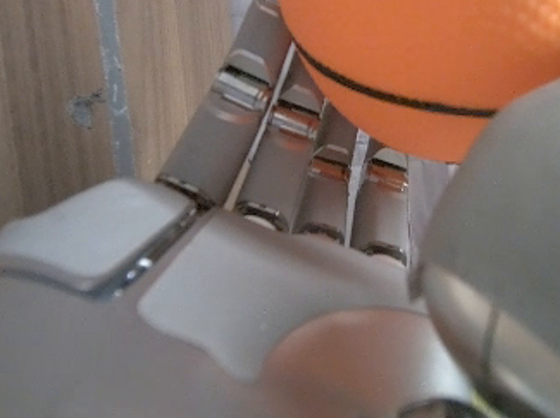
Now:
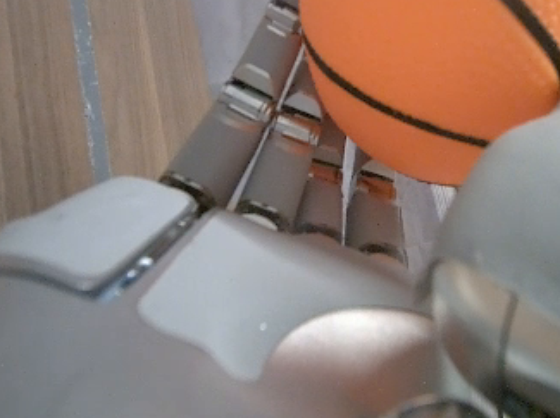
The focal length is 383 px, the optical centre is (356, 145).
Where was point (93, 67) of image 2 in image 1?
out of view
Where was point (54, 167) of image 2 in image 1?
[54, 3]
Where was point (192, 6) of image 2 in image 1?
out of view
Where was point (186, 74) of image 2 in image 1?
out of view
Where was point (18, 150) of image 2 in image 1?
out of view
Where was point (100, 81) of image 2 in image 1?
out of view
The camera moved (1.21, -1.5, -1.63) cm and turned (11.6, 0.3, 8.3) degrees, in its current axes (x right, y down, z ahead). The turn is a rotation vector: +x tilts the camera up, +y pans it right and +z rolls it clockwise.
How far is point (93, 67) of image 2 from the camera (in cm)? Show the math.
In image 1: out of view, so can't triangulate
Depth by eye ≈ 27.6 cm
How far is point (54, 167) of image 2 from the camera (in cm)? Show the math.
In image 1: (54, 3)
Lens distortion: small, but non-square pixels can throw off triangulation
Depth by eye ≈ 21.3 cm
